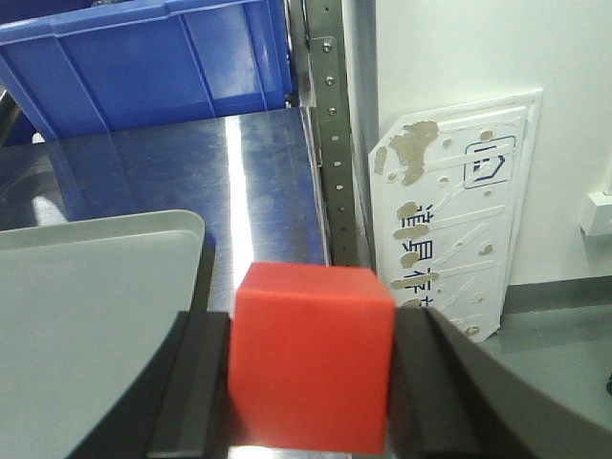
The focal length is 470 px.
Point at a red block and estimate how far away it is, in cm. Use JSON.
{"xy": [313, 325], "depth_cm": 9.3}
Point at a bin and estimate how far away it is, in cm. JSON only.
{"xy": [88, 69], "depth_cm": 54.7}
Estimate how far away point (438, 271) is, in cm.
105.6
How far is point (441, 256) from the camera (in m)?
1.030
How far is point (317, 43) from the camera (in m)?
0.693
